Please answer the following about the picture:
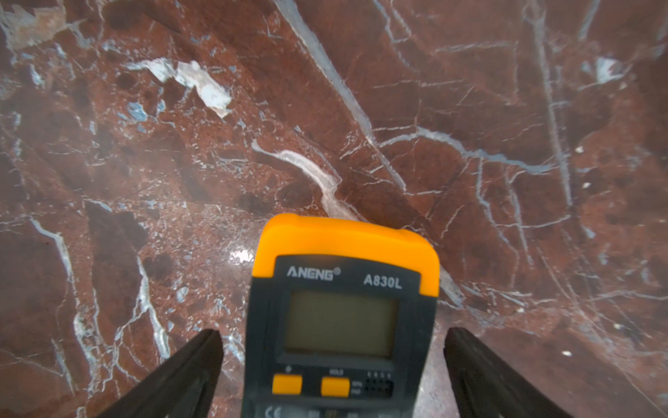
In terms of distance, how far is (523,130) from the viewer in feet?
0.350

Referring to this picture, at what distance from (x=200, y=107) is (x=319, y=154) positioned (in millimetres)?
63

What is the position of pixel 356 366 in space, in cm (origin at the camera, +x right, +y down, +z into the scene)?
(0.9, 5.4, 8.4)

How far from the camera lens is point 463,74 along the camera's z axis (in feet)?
0.348

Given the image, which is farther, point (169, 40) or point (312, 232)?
point (169, 40)

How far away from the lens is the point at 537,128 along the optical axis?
0.106 meters

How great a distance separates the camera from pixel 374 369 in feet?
0.280

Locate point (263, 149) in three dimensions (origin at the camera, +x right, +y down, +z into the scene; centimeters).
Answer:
(-3.4, -2.7, 11.5)

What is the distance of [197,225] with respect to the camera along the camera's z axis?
12.1 cm

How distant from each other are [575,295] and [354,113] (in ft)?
0.439

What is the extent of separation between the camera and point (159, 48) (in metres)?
0.114

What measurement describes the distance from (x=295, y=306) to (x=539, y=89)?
0.135 meters

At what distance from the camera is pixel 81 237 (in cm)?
12.7

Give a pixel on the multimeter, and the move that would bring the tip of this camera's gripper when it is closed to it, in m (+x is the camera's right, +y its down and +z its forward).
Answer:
[341,308], offset (0.003, -0.016, -0.011)

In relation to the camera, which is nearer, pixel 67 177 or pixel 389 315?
pixel 389 315

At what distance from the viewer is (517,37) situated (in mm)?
103

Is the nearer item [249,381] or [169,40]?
[249,381]

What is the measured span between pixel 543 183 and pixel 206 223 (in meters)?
0.164
